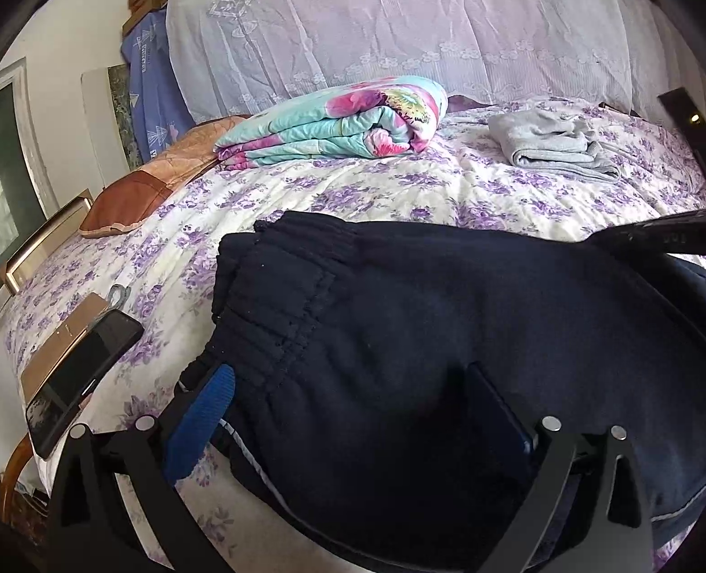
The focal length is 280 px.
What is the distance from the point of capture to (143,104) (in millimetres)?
846

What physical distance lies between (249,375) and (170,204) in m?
0.434

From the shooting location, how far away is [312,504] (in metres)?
0.073

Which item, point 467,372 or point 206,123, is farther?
point 206,123

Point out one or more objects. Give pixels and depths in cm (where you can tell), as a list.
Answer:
- purple-flowered bedspread [352,195]: 29.5 cm
- brown pillow [152,190]: 41.9 cm
- folded grey garment [551,140]: 32.0 cm
- tan case [55,351]

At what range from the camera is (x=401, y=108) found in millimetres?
349

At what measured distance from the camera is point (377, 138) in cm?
37.8

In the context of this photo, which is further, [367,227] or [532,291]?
[367,227]

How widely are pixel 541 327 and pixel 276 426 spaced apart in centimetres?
12.5

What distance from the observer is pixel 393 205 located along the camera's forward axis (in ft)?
0.831

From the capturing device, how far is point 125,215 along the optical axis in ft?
1.337

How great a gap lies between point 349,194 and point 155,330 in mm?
234

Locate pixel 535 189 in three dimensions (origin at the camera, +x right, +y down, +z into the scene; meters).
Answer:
(0.238, -0.127, 0.291)

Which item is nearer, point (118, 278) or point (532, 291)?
point (532, 291)

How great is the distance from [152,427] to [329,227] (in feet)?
0.397

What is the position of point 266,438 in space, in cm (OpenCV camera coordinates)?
(-3.2, 5.6, 8.9)

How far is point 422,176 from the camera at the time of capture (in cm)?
30.3

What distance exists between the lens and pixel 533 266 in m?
0.131
